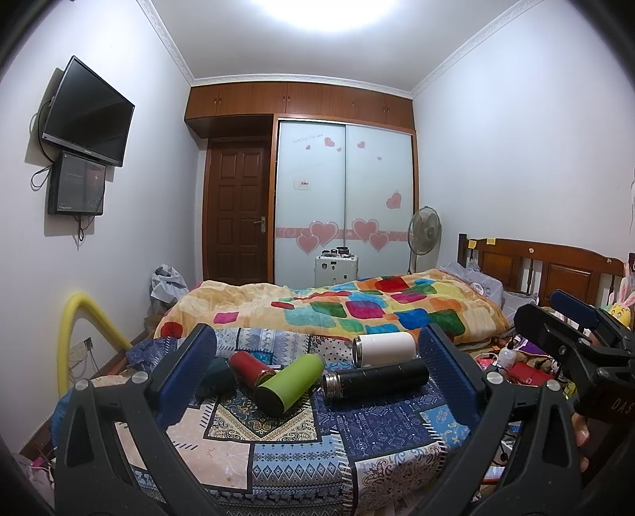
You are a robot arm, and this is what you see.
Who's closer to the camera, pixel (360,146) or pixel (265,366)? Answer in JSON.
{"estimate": "pixel (265,366)"}
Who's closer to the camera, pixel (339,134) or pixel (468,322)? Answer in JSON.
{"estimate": "pixel (468,322)"}
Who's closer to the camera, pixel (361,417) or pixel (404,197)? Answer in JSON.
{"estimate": "pixel (361,417)"}
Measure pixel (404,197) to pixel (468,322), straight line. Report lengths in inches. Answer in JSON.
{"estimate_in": 70.4}
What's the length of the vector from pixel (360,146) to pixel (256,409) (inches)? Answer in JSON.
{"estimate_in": 96.8}
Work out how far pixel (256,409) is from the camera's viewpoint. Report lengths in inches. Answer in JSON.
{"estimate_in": 14.4}
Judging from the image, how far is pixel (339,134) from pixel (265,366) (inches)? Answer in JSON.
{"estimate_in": 93.5}
